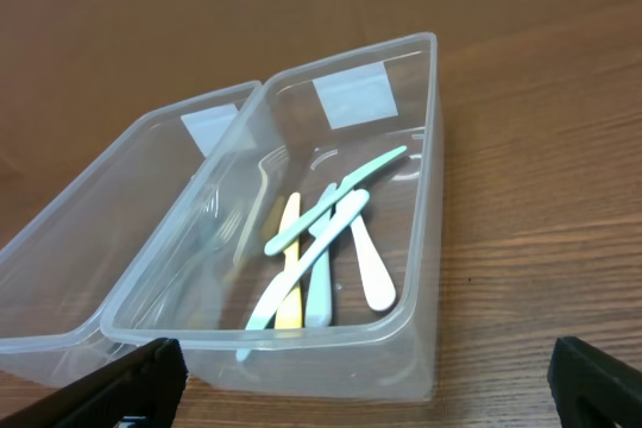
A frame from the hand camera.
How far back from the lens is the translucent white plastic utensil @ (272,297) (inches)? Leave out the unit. 12.1
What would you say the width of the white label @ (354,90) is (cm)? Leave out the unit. 8.1
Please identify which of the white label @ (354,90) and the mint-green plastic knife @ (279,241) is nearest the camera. mint-green plastic knife
